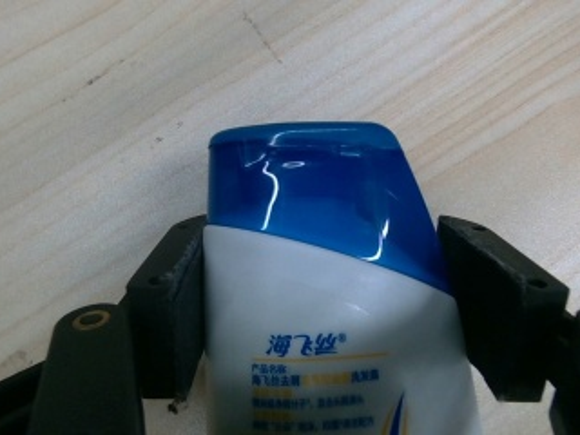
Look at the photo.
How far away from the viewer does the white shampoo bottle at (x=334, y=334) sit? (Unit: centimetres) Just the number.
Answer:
6.9
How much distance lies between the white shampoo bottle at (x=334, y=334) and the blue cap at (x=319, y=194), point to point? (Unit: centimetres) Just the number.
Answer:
2.5
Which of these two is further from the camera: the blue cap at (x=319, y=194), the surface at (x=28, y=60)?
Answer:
surface at (x=28, y=60)
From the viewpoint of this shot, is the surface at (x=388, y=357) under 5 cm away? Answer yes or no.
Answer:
no
